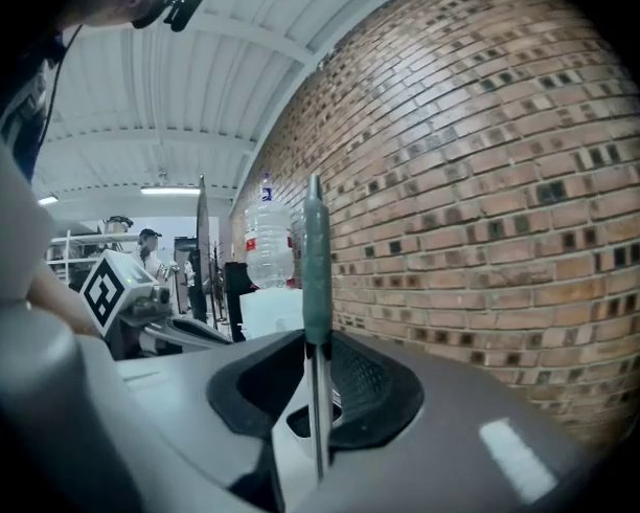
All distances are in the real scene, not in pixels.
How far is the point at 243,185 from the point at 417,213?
8.956ft

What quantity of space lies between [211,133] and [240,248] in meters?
1.851

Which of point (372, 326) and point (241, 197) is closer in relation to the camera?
point (372, 326)

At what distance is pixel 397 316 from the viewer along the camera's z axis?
1.664ft

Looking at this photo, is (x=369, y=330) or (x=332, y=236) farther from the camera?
(x=332, y=236)

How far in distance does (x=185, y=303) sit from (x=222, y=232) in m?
2.178

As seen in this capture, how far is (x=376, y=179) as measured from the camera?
1.774ft

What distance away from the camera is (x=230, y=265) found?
113.5 centimetres

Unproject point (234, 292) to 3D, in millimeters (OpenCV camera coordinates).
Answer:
(-663, 282, 1128)

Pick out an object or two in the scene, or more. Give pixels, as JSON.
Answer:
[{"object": "broom", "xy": [316, 430]}, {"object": "green grip", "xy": [316, 252]}]

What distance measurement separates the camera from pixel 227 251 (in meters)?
3.386

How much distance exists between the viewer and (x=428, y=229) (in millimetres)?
421

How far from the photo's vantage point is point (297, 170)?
0.980 m

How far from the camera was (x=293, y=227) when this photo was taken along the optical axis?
1.051m

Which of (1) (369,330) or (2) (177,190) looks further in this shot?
(2) (177,190)

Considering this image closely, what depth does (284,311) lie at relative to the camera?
0.675 m

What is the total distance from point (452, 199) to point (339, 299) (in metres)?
0.602

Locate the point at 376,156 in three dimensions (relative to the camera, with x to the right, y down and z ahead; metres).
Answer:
(0.218, -0.382, 0.528)
